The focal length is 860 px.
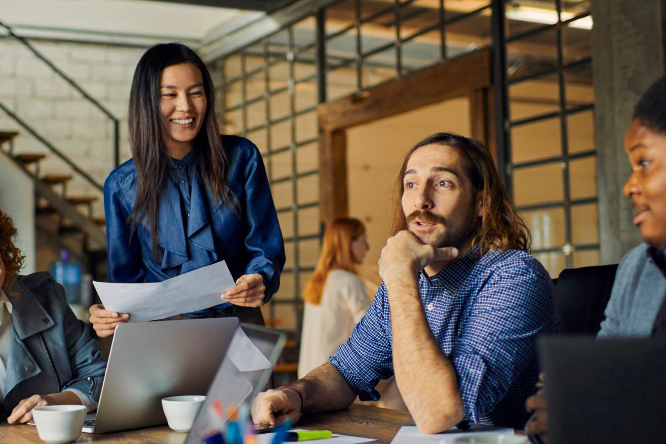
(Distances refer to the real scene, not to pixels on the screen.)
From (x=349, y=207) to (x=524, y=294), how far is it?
5905 mm

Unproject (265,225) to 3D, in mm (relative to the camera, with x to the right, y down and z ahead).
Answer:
(-183, 10, 2328)

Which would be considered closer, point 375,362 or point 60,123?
point 375,362

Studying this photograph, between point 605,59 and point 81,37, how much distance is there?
5.22 m

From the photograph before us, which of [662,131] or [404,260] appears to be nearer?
[662,131]

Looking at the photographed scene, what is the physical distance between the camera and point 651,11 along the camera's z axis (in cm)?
397

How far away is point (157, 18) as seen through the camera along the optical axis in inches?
315

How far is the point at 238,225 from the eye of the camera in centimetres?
231

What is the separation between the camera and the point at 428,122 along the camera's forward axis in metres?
8.75

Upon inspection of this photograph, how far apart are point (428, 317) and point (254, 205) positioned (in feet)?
2.40

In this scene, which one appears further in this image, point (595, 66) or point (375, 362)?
point (595, 66)

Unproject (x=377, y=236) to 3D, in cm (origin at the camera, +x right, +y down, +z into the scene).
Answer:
(40, 13, 798)

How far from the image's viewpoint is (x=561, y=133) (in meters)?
4.67

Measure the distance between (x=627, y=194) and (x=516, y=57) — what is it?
12.3 feet

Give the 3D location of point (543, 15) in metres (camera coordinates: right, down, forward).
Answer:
(1.11, -1.10, 4.74)

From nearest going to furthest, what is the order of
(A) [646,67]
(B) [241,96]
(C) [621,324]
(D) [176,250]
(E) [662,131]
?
(E) [662,131], (C) [621,324], (D) [176,250], (A) [646,67], (B) [241,96]

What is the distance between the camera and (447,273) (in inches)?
69.9

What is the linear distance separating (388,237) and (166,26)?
6724mm

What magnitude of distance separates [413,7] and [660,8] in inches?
80.5

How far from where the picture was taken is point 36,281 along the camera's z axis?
6.43ft

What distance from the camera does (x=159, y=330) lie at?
1495 millimetres

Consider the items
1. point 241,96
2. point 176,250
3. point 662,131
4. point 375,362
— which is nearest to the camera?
point 662,131

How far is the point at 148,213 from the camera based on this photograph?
7.33 ft
